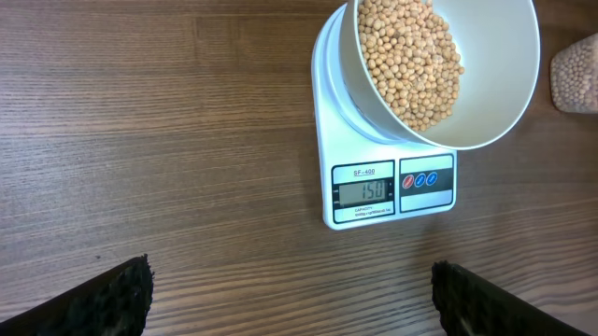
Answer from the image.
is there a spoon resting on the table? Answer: no, there's no spoon on the table.
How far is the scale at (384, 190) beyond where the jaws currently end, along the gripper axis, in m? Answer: Roughly 0.186 meters
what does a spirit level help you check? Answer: it helps you check whether a surface is perfectly horizontal or vertical.
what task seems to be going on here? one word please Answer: weighing
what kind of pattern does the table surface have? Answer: brown wood grain
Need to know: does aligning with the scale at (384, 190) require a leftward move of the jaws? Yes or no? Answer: No
